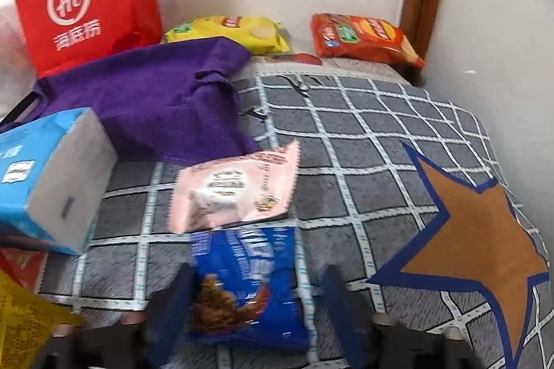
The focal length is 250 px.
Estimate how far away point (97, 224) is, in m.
0.141
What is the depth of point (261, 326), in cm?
10.1
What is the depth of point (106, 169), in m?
0.160
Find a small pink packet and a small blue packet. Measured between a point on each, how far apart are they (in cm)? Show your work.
Small pink packet: pixel (252, 187), depth: about 12.8 cm
Small blue packet: pixel (245, 304), depth: about 10.5 cm
Difference across the image: about 5.2 cm
Depth difference = 12.8 - 10.5 = 2.3 cm
Straight-line distance = sqrt(difference across the image^2 + depth difference^2) = sqrt(5.2^2 + 2.3^2) = 5.7 cm
